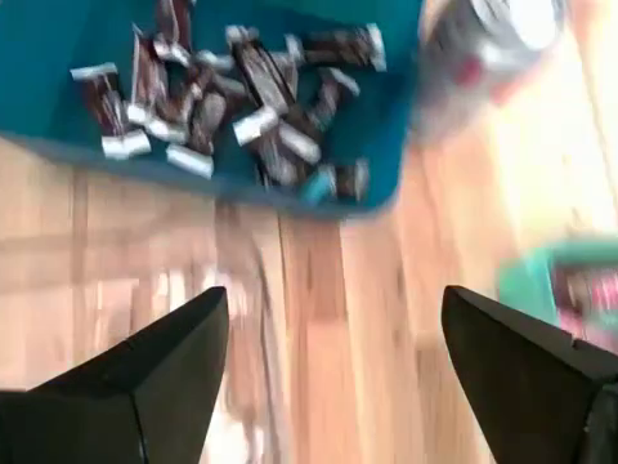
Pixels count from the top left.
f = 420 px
### How much more forward travel do the fingers need to be level with the blue tray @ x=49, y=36 in mm? No need to be exact.
211 mm.

### what correction lines the end effector up with the blue tray? horizontal and vertical
(in mm) No need to be exact.
181 mm to the left / 81 mm up.

